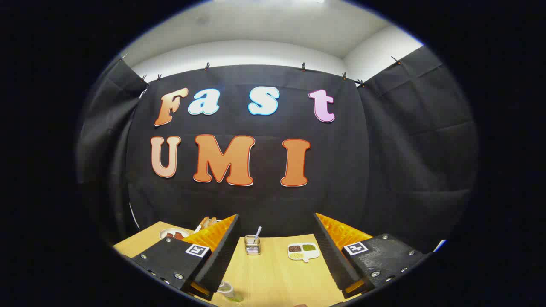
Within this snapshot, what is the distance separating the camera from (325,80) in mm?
882

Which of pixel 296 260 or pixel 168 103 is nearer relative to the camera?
pixel 296 260

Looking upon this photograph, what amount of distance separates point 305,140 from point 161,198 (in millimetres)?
1081

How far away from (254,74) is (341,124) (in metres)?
0.733

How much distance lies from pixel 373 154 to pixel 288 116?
2.192 ft

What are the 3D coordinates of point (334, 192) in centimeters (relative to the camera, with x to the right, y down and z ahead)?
(35.3, 23.9, 78.8)

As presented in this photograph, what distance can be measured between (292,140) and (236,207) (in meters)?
0.544

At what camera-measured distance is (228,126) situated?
771mm

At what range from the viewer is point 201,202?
0.714 metres

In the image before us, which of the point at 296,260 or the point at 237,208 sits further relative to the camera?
the point at 237,208

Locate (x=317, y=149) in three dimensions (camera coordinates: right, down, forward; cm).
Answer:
(23.9, -6.9, 80.6)

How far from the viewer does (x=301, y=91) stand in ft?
2.767

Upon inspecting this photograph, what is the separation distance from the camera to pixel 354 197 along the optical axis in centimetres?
79.9

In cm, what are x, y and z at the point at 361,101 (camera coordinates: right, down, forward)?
(69.7, -54.3, 90.5)

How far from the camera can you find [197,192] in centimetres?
71.7

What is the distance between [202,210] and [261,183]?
0.420 metres

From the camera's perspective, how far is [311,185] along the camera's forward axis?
0.780 m

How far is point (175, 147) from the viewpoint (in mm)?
729

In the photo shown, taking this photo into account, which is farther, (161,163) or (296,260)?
(161,163)

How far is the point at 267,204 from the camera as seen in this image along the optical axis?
74.4 centimetres

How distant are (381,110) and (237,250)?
1.374 metres
